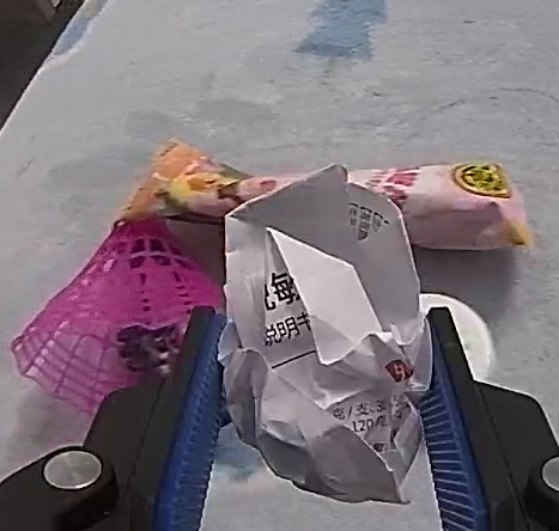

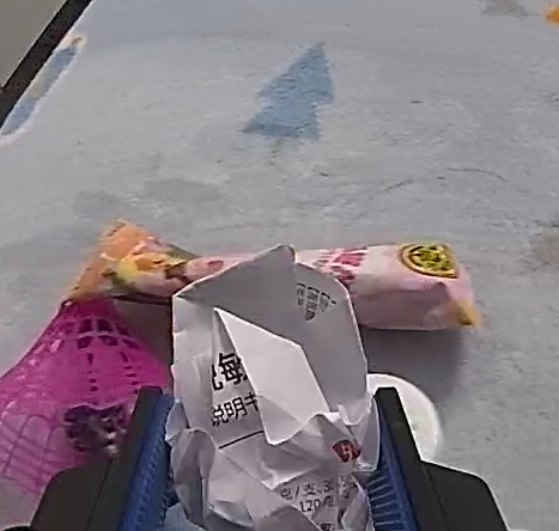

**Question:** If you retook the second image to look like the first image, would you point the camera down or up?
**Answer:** down

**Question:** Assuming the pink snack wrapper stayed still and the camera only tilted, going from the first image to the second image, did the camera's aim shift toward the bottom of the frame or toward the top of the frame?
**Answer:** toward the top of the frame

